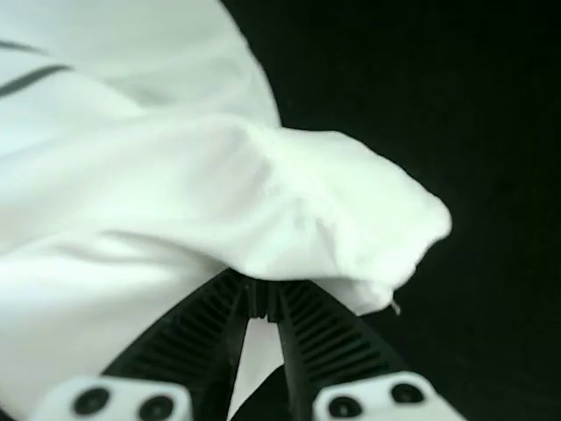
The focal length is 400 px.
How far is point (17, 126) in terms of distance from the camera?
13.5 centimetres

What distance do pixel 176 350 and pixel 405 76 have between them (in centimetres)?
12.3

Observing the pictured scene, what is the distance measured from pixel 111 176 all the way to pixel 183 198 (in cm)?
2.5

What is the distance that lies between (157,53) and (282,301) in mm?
94

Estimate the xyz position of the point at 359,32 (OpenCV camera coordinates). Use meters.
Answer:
(0.030, -0.064, 0.147)

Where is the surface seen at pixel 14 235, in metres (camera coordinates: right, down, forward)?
(-0.091, 0.010, 0.138)

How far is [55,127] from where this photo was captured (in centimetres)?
13.5

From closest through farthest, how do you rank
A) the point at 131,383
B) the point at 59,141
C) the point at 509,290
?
the point at 131,383 → the point at 59,141 → the point at 509,290

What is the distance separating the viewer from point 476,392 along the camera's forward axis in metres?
0.17

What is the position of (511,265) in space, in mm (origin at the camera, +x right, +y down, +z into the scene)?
(94, 24, 161)

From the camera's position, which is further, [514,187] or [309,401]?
[514,187]

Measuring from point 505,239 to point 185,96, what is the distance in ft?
0.44

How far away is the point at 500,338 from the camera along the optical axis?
0.541 ft

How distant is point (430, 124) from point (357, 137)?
0.03 meters

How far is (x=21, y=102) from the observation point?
0.14 m

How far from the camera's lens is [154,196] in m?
0.14

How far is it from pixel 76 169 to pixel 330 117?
0.301 ft

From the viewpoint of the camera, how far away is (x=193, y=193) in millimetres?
138

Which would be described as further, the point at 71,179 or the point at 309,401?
the point at 71,179

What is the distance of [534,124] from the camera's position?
6.07 inches

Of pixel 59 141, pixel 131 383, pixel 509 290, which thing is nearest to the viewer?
pixel 131 383

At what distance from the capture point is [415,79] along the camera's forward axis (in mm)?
150
